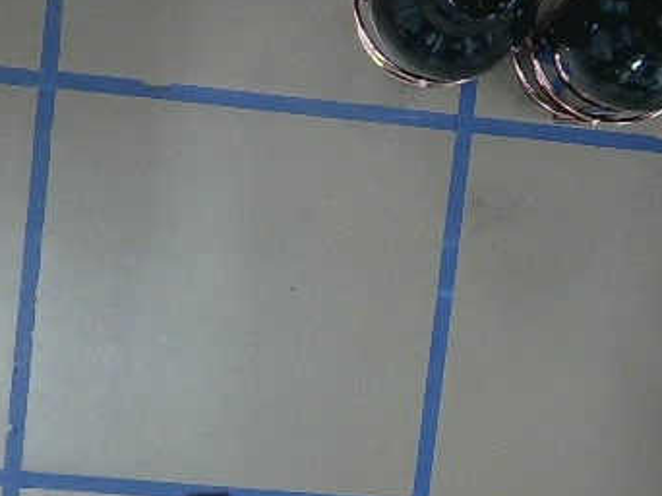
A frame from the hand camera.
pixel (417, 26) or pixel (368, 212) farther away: Pixel (368, 212)
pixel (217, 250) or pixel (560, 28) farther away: Pixel (217, 250)
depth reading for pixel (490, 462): 55.4 cm
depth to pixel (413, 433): 55.4 cm
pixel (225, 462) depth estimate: 56.1 cm
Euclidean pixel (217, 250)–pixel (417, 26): 22.8 cm
